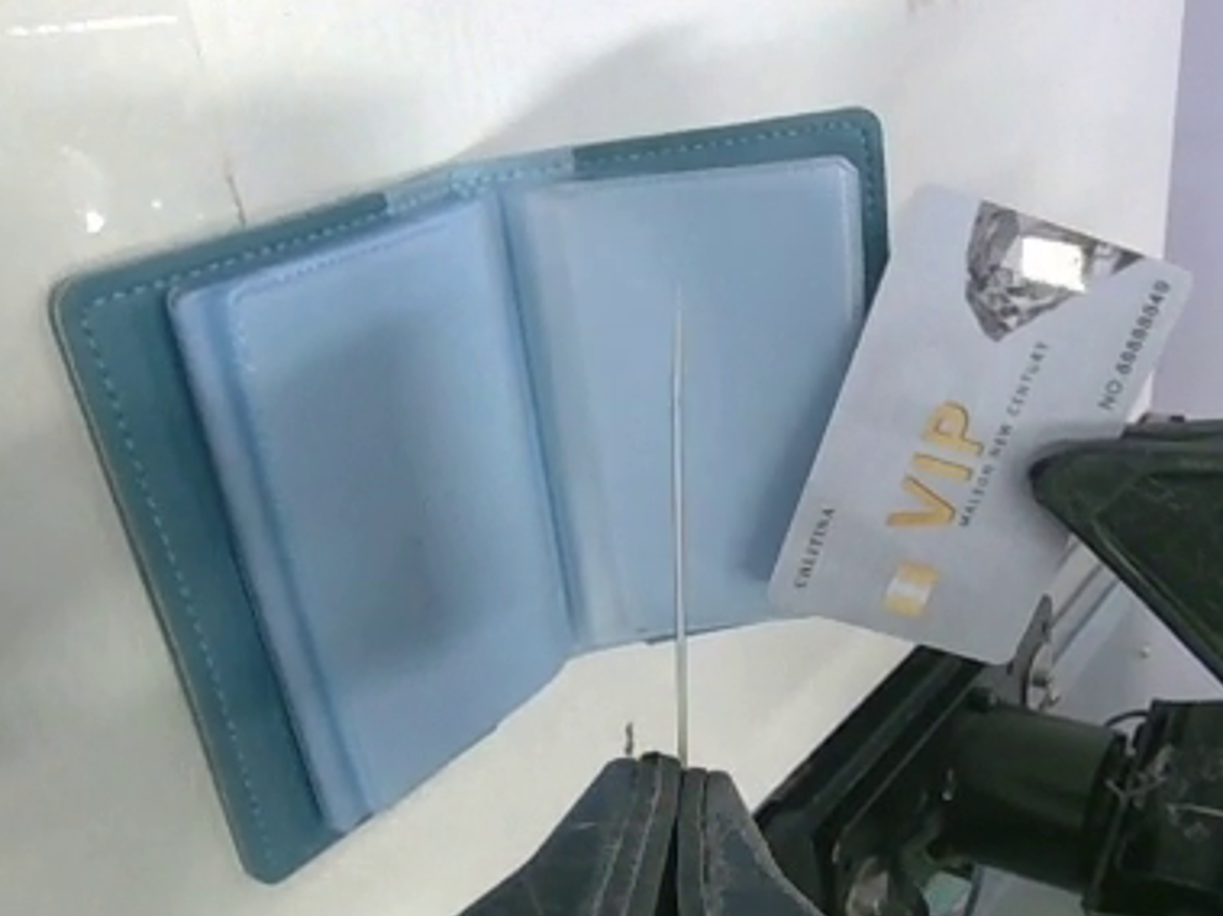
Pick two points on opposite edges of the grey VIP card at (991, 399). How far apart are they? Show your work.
Real size ≈ 8.3 cm
Opposite edges: (906, 637), (1054, 228)
Apparent size = sqrt((1054 - 906)^2 + (637 - 228)^2) = 435 px
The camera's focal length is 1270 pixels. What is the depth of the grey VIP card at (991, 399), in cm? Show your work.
Distance = focal length * real size / apparent size = 1270 * 8.3 / 435 = 24.2 cm
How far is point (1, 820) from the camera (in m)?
0.175
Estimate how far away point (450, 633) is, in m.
0.232
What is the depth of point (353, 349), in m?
0.200
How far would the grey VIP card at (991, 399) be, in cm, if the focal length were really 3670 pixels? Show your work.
Distance = focal length * real size / apparent size = 3670 * 8.3 / 435 = 70.0 cm
